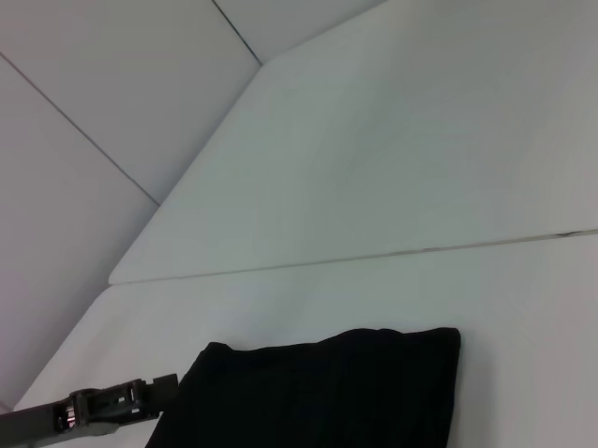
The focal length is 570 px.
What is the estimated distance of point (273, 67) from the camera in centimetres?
116.9

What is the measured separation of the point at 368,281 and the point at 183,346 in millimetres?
237

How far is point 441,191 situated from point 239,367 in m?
0.25

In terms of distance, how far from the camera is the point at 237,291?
2.062 feet

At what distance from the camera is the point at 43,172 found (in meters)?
0.91

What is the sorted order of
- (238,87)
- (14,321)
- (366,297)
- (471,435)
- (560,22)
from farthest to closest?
(238,87)
(14,321)
(560,22)
(366,297)
(471,435)

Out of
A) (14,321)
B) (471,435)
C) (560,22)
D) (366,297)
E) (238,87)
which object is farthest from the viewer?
(238,87)

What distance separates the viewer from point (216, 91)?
3.791 ft

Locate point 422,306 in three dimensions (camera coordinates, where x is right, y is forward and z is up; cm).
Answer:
(9.6, 44.0, -6.4)

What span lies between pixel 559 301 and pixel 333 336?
7.23 inches

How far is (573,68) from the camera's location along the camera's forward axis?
535 mm

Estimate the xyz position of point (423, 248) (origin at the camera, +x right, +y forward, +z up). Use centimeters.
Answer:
(10.6, 48.5, -2.1)

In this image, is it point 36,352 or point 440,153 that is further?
point 36,352

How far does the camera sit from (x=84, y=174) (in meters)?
0.95

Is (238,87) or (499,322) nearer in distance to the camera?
(499,322)

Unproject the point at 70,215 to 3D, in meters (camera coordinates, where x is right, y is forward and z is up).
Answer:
(-0.371, 0.934, 0.014)

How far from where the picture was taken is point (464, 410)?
1.169 feet

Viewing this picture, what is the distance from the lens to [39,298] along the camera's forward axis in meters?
0.89

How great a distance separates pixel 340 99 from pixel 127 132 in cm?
40.8

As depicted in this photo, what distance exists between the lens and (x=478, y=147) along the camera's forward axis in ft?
1.77

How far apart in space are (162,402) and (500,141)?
0.39 meters

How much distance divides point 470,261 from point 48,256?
0.70 m

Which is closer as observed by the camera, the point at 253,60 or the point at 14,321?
the point at 14,321
